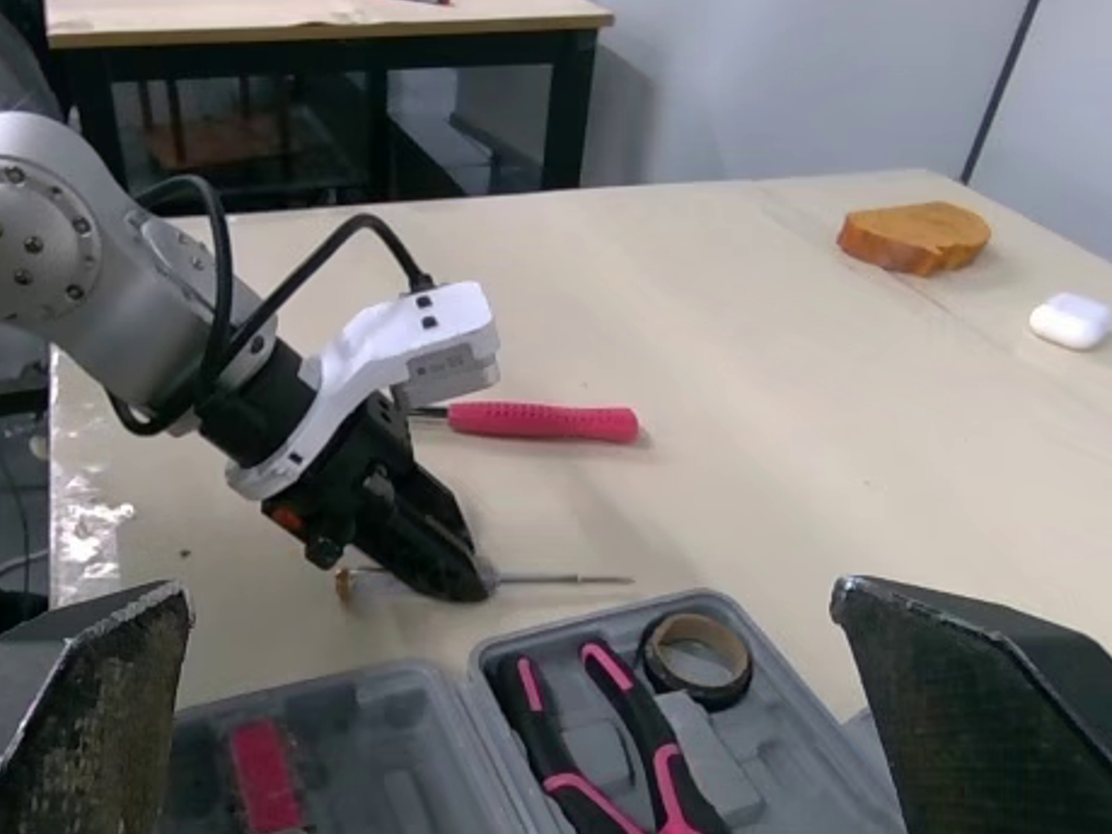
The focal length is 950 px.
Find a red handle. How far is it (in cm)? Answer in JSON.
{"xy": [489, 419], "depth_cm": 49.9}
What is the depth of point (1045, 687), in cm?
6.8
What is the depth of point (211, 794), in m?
0.326
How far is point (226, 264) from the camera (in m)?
0.329
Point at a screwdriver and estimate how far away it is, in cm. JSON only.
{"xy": [351, 576], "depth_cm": 41.9}
